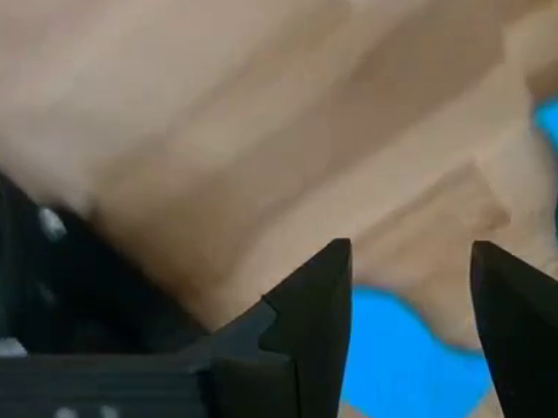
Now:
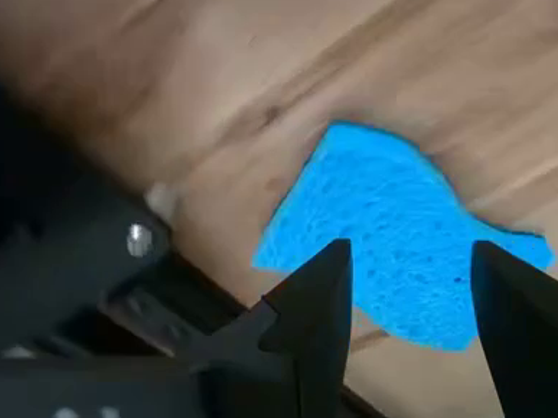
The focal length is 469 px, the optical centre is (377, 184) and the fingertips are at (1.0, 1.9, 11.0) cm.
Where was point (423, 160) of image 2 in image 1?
[406, 310]
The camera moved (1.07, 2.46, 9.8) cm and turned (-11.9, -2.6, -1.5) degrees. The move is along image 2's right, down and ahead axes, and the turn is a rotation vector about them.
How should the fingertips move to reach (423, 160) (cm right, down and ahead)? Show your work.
Match in image 1: (406, 310)
Lens distortion: small
Without the rotation = (406, 310) rotated by (11.9, 2.6, 1.5) degrees = (424, 211)
Parallax in y = 211 - 160 = 51 px
Pixels from centre = 211 - 184 = 27 px
Depth = (focal length · move down - pixels from centre · move ahead) / parallax = (469 · 2.46 - 27 · 9.8) / 51 = (1153.74 - 264.6) / 51 = 889.14 / 51 = 17.4 cm
Right of the camera = (x - centre x) · depth / focal length = (423 - 377) · 17.4 / 469 = 1.7 cm
Down from the camera = (y - centre y) · depth / focal length = (160 - 184) · 17.4 / 469 = -0.9 cm
Offset = (right, down, depth) - fingertips = (1.7, -0.9, 17.4) - (1.0, 1.9, 11.0) = (0.7, -2.8, 6.4) cm
Is that point where the fingertips would close? no
